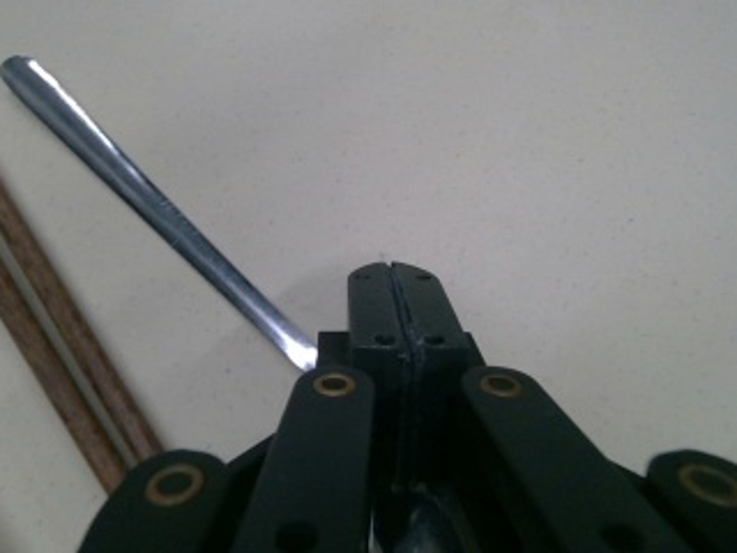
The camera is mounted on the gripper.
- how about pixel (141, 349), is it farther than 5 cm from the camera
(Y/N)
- Y
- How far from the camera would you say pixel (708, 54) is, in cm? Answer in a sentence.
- Pixel (708, 54) lies at roughly 14.9 cm from the camera.
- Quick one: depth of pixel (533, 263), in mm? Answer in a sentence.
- Measured from the camera, pixel (533, 263) is 124 mm away.
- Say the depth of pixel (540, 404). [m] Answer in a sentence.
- Pixel (540, 404) appears at a camera distance of 0.067 m.
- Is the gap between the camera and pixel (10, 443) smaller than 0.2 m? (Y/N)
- Y
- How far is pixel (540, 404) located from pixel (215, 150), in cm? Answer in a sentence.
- In the real scene, pixel (540, 404) and pixel (215, 150) are separated by 10.1 cm, point to point.
